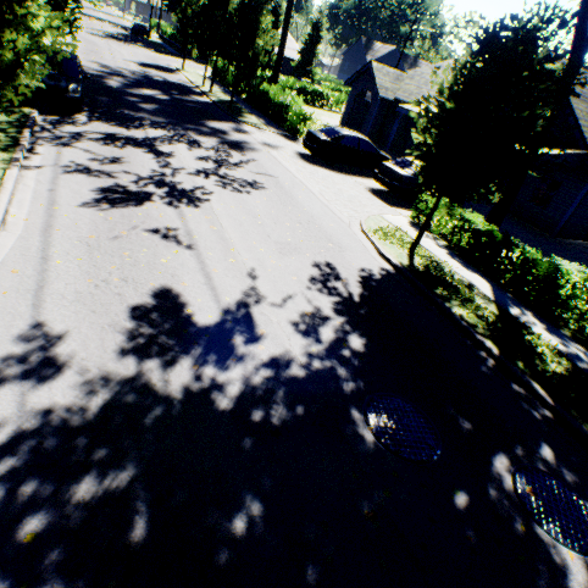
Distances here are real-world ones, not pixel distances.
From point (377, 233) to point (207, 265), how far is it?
240 inches

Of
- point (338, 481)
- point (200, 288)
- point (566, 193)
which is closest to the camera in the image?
point (338, 481)

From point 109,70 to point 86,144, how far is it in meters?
15.5

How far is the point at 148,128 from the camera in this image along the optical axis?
1446 centimetres

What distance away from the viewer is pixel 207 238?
863cm

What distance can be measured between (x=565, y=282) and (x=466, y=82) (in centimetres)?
593

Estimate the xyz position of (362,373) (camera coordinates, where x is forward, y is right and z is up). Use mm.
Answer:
(6498, 1096, -1262)

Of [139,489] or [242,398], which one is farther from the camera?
[242,398]

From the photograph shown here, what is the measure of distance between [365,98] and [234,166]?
79.0 ft

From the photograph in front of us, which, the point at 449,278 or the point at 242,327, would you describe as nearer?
the point at 242,327

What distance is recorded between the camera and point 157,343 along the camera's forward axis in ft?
18.3

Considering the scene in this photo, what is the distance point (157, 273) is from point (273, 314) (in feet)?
7.25

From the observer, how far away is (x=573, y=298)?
1006cm

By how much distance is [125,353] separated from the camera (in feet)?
17.2

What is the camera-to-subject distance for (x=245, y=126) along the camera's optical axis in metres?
20.4

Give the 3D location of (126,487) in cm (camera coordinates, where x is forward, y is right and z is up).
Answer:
(392, -164, -186)

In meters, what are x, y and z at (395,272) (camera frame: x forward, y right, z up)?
(10.32, 2.64, 0.60)

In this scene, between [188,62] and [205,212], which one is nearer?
[205,212]

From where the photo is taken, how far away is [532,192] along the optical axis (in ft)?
67.5

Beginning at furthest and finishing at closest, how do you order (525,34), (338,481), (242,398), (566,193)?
(566,193)
(525,34)
(242,398)
(338,481)

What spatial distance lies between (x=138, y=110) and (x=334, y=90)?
1925 inches

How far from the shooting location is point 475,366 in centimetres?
777

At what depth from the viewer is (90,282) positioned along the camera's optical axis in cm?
617
